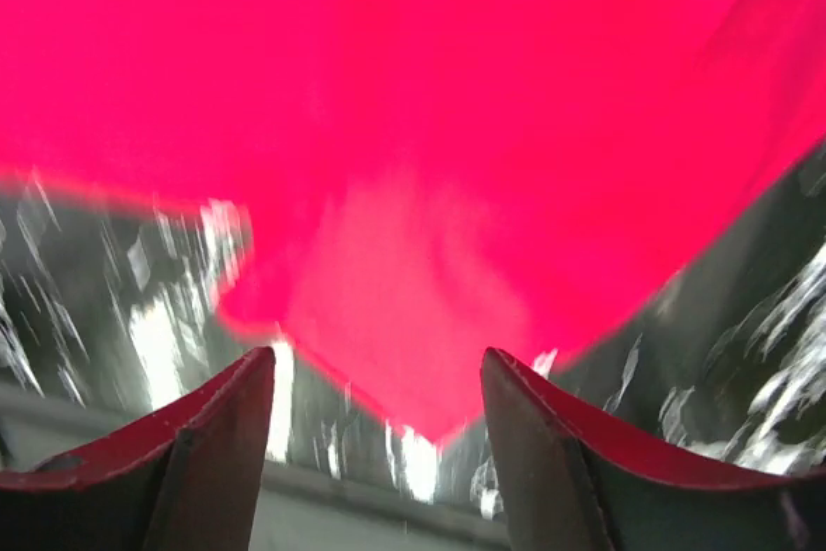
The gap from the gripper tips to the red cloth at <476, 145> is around 13.1 cm.
